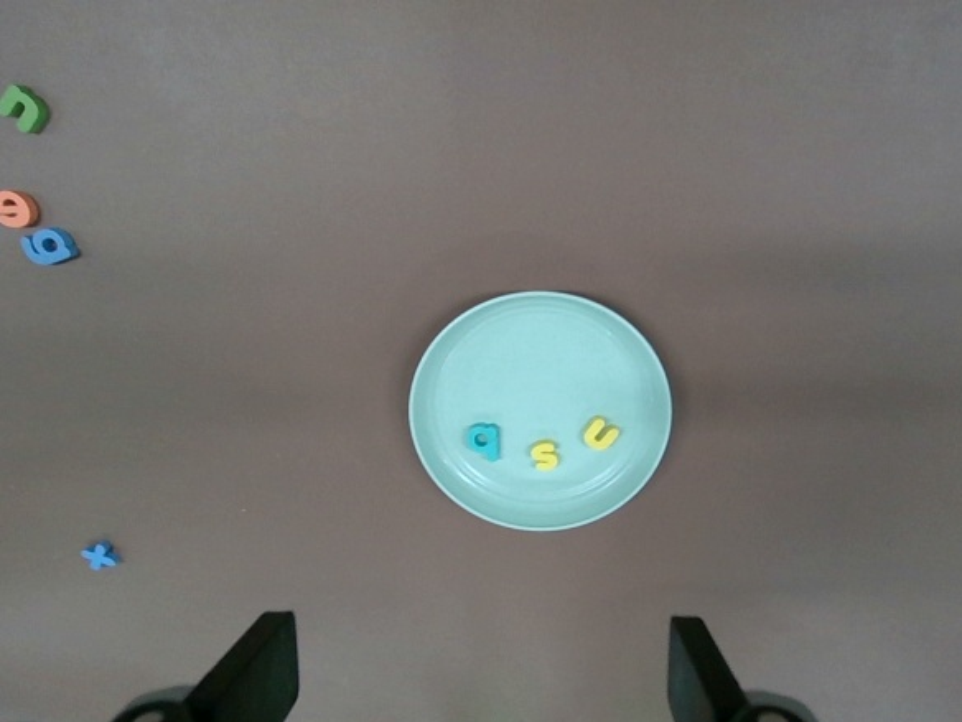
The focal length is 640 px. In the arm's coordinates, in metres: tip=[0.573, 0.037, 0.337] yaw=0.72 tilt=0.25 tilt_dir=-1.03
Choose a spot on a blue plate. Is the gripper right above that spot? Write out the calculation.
Blue plate: at (532, 366)
Going straight down, the gripper lands at: (532, 319)
Offset right in the image ≈ 0.000 m
Offset up in the image ≈ -0.039 m
Image right, in the arm's axes = (cos(yaw), sin(yaw)) = (cos(0.72), sin(0.72)) = (0.752, 0.659)
Image up, in the arm's axes = (-sin(yaw), cos(yaw)) = (-0.659, 0.752)
Move = offset right * image right + offset up * image up = 0.000 * (0.752, 0.659) + (-0.039) * (-0.659, 0.752) = (0.026, -0.029) m
Target = tip + move = (0.573, 0.037) + (0.026, -0.029) = (0.599, 0.008) m
Length of the move = sqrt(0.026^2 + (-0.029)^2) = 0.039 m
Lined up (within 0.02 m)? 0.039 >= 0.02, so no
